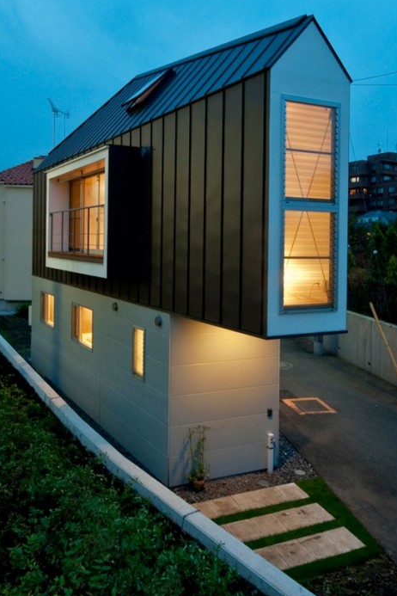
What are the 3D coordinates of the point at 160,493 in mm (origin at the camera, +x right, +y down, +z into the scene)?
(-372, 1883, 4980)

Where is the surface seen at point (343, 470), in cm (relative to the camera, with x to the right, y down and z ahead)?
(230, 271, 813)

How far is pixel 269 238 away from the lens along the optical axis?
18.6 ft

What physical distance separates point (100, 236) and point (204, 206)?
14.5 feet

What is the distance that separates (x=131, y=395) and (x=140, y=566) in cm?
587

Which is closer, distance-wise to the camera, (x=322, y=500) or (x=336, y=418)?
(x=322, y=500)

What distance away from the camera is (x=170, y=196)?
748cm

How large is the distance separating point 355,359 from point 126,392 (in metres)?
8.14

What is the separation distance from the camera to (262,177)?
18.5 ft

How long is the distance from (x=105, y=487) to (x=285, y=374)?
9124 millimetres

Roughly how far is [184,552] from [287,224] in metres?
3.77

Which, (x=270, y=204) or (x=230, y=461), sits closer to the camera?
(x=270, y=204)

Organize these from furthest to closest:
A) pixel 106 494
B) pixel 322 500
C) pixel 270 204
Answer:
pixel 322 500
pixel 270 204
pixel 106 494

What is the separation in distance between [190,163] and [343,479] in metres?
5.25

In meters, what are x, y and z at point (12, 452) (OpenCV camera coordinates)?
(-1.69, 1.39, 4.61)

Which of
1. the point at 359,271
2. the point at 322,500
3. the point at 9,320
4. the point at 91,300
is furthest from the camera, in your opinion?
the point at 9,320

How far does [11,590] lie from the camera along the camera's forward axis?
2804 mm

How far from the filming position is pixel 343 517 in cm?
669

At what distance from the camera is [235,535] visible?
6.28 meters

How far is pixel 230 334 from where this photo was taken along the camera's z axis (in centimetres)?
770

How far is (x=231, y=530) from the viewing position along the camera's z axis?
6343mm

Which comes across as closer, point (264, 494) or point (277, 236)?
point (277, 236)

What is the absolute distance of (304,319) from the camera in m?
5.99
